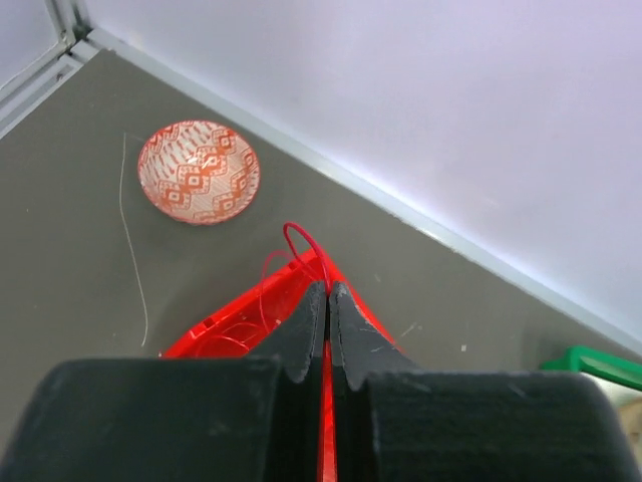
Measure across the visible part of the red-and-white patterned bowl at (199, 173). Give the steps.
Physical span ≈ 11.6 cm
Edges: (138, 172), (259, 172)
Span in the image = 259 - 138 = 121 px
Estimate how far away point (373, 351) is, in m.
0.082
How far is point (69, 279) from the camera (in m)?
0.370
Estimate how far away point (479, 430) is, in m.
0.030
